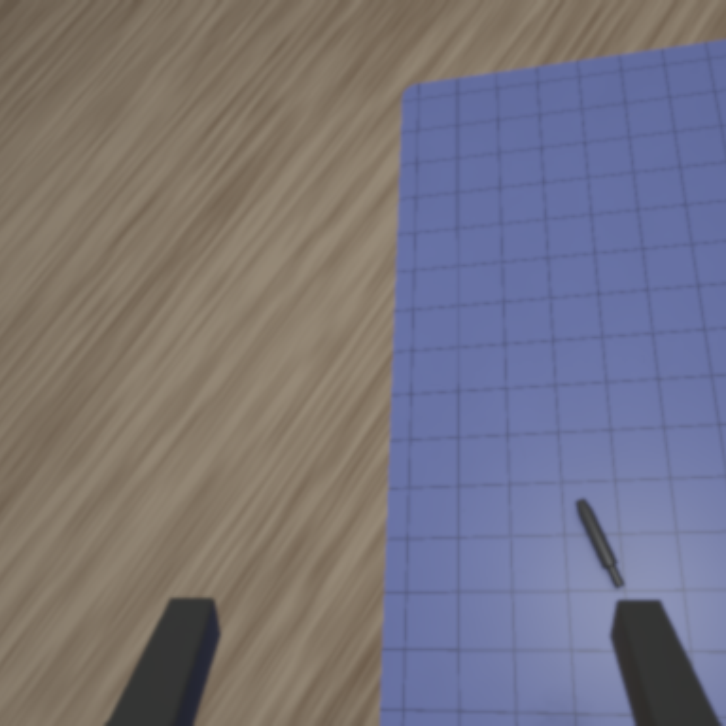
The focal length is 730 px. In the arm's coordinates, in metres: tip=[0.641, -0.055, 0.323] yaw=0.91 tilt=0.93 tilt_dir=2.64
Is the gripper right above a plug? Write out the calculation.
Plug: pixel (600, 541)
Spot straight below the gripper: (528, 657)
Offset right in the picture ≈ 0.040 m
Offset up in the picture ≈ 0.054 m
Picture right, in the arm's axes = (cos(yaw), sin(yaw)) = (cos(0.91), sin(0.91)) = (0.614, 0.790)
Picture up, in the arm's axes = (-sin(yaw), cos(yaw)) = (-0.790, 0.614)
Move = offset right × picture right + offset up × picture up = 0.040 × (0.614, 0.790) + 0.054 × (-0.790, 0.614) = (-0.018, 0.065) m
Target = tip + move = (0.641, -0.055) + (-0.018, 0.065) = (0.623, 0.010) m
Length of the move = √((-0.018)² + 0.065²) = 0.067 m
Lined up (within 0.02 m)? 0.067 ≥ 0.02, so no
